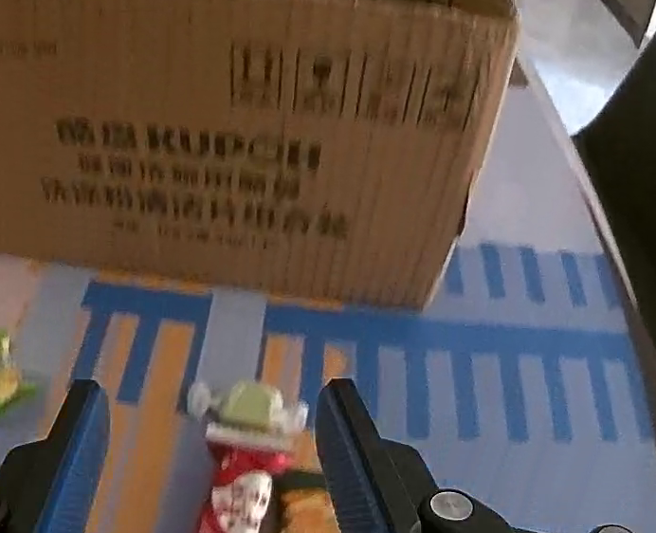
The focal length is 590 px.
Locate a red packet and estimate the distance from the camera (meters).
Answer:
[233, 517], 0.188 meters

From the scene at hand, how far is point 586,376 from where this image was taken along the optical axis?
10.48 inches

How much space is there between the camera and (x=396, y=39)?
6.75 inches

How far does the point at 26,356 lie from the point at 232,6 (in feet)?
0.584

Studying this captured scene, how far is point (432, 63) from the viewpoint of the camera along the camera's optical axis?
177mm

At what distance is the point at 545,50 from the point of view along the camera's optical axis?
7.228ft

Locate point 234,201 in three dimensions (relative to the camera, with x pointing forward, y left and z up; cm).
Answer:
(23.0, 3.7, 2.6)

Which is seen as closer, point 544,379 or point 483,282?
point 544,379

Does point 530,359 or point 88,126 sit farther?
point 530,359

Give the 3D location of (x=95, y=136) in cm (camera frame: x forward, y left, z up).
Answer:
(20.7, 8.8, 5.0)

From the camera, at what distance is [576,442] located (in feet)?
0.794

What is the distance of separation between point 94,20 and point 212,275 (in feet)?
0.440

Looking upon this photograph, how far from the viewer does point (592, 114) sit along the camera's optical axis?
1.901 m

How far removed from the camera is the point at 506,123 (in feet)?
1.320

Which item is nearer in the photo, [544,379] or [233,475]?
[233,475]

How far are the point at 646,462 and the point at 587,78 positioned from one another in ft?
7.284

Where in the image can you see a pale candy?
(248, 408)

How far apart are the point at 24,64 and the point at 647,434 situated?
12.43 inches

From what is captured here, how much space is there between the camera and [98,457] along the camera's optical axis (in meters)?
0.102

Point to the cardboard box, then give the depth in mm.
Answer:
(205, 115), 198 mm
